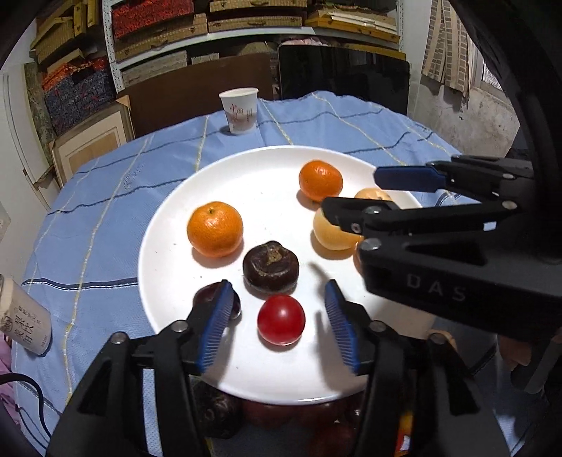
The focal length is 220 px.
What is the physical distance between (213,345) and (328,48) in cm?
138.3

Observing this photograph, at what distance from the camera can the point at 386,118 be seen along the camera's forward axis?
0.420 meters

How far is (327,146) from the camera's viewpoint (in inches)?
12.98

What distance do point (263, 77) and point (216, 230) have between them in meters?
1.218

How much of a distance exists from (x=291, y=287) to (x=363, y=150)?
0.924 feet

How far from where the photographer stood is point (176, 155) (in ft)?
1.139

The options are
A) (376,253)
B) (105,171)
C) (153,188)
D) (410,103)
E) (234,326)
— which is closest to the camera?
(376,253)

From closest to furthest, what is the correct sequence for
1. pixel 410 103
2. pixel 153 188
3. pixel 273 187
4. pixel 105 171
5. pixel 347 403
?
pixel 347 403
pixel 273 187
pixel 153 188
pixel 105 171
pixel 410 103

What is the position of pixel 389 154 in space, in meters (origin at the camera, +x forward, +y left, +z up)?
(0.318, -0.190, 0.132)

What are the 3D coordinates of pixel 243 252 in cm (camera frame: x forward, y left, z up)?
(18.5, 2.9, -1.8)

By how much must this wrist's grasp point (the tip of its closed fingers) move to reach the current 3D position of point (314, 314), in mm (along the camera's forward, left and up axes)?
(16, -27, -25)

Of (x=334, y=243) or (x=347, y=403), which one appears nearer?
(x=347, y=403)

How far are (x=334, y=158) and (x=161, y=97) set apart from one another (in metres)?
1.161

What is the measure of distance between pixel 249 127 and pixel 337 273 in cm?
32.8

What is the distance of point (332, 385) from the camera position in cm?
9.4

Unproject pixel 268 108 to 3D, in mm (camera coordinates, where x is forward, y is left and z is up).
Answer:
(468, 24, 300)

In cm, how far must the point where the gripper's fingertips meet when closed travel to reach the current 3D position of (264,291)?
2.0

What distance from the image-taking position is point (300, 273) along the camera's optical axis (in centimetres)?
17.0

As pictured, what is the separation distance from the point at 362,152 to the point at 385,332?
12.40 inches

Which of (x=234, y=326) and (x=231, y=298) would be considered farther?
(x=234, y=326)

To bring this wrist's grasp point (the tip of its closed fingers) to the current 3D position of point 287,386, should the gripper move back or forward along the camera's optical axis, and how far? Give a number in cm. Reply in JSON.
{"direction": "back", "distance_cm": 3.2}

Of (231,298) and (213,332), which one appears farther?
(231,298)

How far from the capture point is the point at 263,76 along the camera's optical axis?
0.999m

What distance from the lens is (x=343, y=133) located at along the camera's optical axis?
367 mm

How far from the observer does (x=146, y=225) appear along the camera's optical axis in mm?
225

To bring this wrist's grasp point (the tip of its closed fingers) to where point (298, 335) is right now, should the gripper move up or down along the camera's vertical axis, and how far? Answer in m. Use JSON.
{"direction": "down", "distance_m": 0.027}

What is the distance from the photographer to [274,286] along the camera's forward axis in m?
0.144
